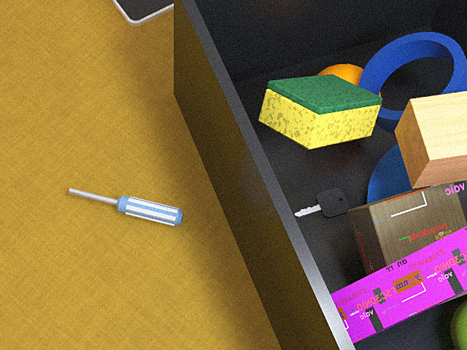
distance between the screwdriver located at (139, 208) and the sponge located at (319, 110) - 205 millimeters
distance camera to the screwdriver located at (139, 208) - 701 millimeters
distance between pixel (398, 249) and the key located at (327, 204) - 123 millimeters
